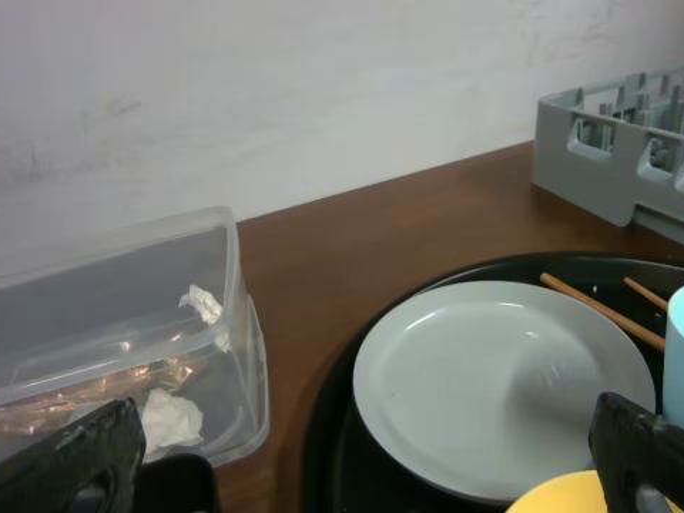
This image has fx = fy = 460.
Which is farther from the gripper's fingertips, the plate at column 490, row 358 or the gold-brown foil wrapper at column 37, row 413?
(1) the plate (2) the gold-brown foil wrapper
2
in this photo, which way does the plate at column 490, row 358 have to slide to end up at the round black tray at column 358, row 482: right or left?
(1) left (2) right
1
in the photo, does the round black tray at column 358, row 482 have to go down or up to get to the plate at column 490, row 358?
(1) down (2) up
2
